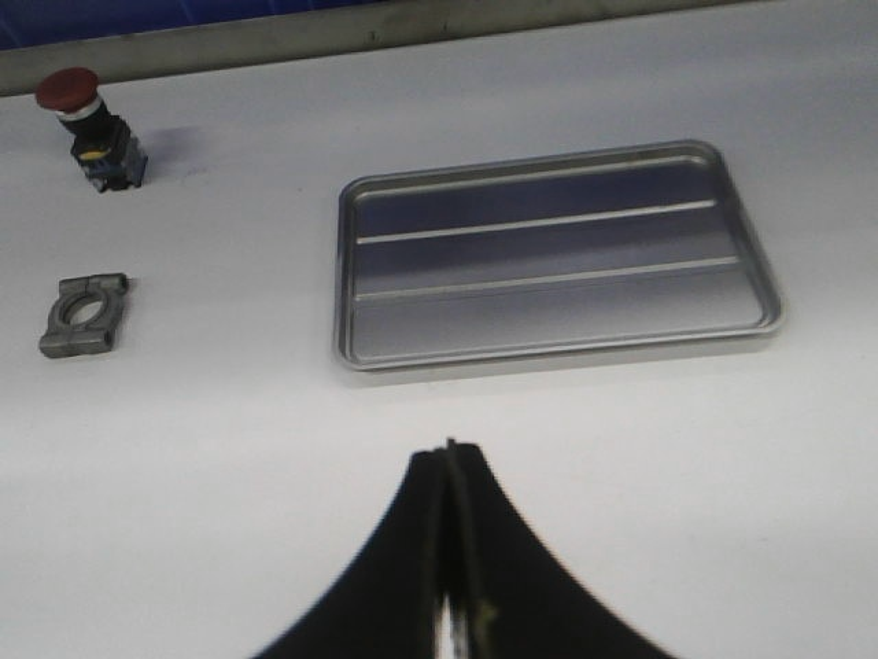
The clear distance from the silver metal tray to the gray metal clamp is 12.7 cm.
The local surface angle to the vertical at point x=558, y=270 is 89 degrees.
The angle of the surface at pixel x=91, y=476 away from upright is 90 degrees.
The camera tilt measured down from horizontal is 55 degrees.
